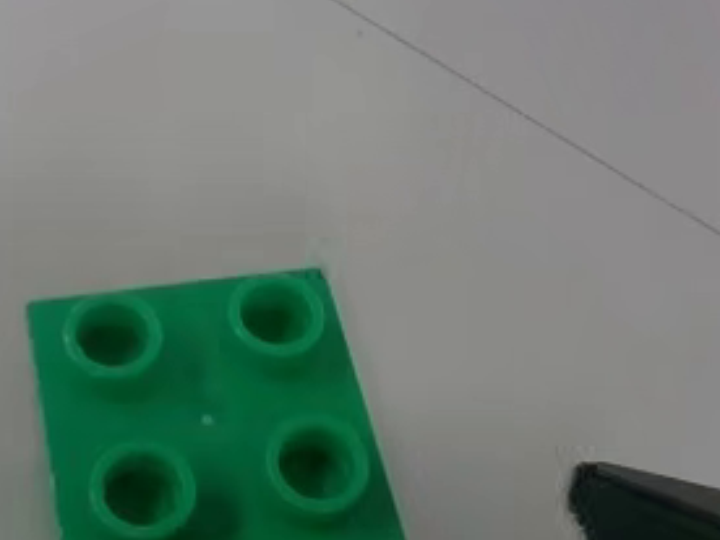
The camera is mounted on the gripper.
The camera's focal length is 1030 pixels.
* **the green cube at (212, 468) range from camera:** 9.9 cm
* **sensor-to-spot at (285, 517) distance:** 9.7 cm
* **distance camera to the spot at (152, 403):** 10.2 cm
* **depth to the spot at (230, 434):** 10.1 cm
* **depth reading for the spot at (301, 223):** 16.1 cm
